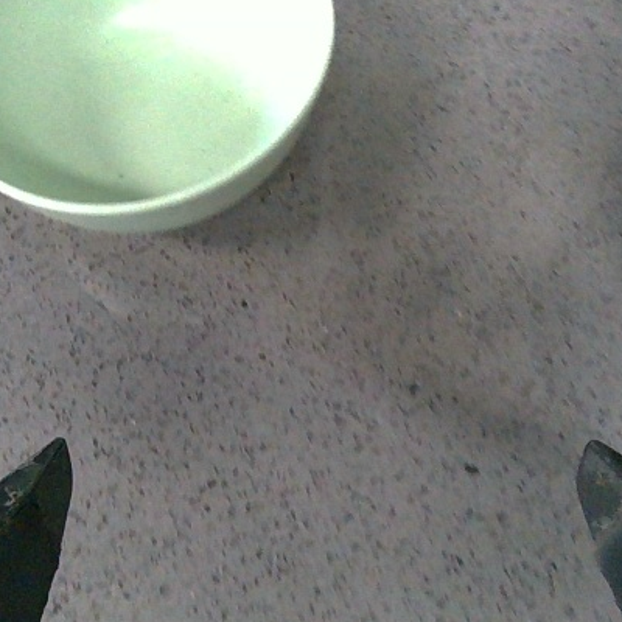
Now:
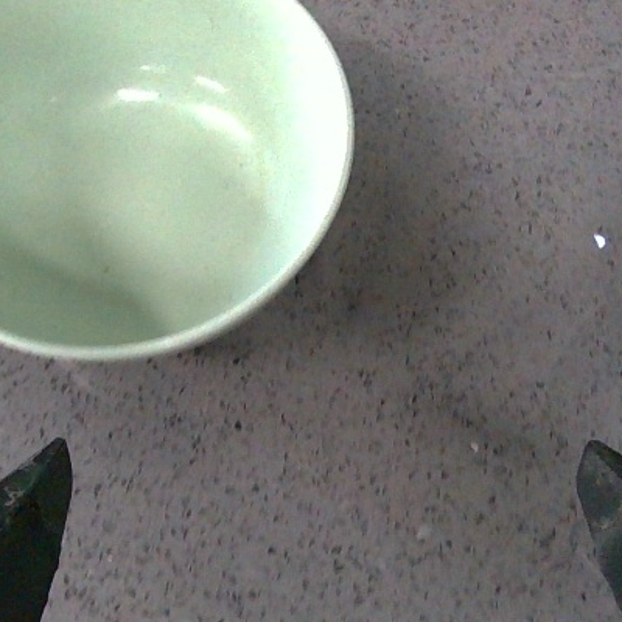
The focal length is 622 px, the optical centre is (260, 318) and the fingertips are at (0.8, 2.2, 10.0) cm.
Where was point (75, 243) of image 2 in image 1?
[92, 154]
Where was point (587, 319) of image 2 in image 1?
[556, 199]
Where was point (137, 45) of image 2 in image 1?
out of view
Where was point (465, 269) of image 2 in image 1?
[444, 162]
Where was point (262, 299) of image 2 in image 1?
[250, 167]
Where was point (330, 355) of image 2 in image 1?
[324, 239]
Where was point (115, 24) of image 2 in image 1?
out of view
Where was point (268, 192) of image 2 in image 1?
[261, 101]
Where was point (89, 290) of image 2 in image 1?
[104, 192]
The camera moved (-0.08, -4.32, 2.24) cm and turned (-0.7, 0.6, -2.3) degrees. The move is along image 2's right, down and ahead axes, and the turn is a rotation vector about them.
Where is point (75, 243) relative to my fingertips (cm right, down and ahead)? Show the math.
Same point in image 1: (92, 154)
Lens distortion: small
With the camera's turn undone = (92, 154) rotated by (0.7, -0.6, 2.3) degrees = (91, 139)
Parallax in y = 139 − 243 = -104 px
Pixels from centre = 139 − 318 = -179 px
Depth = (focal length × move down − pixels from centre × move ahead) ÷ parallax = (622 × (-4.32) − (-179) × 2.24) ÷ (-104) = (-2687.04 − (-400.96)) ÷ (-104) = -2286.08 ÷ (-104) = 22.0 cm
Right of the camera = (x − centre x) × depth ÷ focal length = (75 − 260) × 22.0 ÷ 622 = -6.5 cm
Down from the camera = (y − centre y) × depth ÷ focal length = (243 − 318) × 22.0 ÷ 622 = -2.7 cm
From the fingertips = (right, down, depth) − fingertips = (-6.5, -2.7, 22.0) − (0.8, 2.2, 10.0) = (-7.3, -4.9, 12.0) cm
Between the fingers? no
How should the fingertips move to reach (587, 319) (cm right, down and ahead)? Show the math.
Same point in image 1: (556, 199)
Lens distortion: small
With the camera's turn undone = (556, 199) rotated by (0.7, -0.6, 2.3) degrees = (553, 204)
Parallax in y = 204 − 319 = -115 px
Pixels from centre = 204 − 318 = -114 px
Depth = (focal length × move down − pixels from centre × move ahead) ÷ parallax = (622 × (-4.32) − (-114) × 2.24) ÷ (-115) = (-2687.04 − (-255.36)) ÷ (-115) = -2431.68 ÷ (-115) = 21.1 cm
Right of the camera = (x − centre x) × depth ÷ focal length = (587 − 260) × 21.1 ÷ 622 = 11.1 cm
Down from the camera = (y − centre y) × depth ÷ focal length = (319 − 318) × 21.1 ÷ 622 = 0.0 cm
From the fingertips = (right, down, depth) − fingertips = (11.1, 0.0, 21.1) − (0.8, 2.2, 10.0) = (10.3, -2.2, 11.1) cm
Between the fingers? no
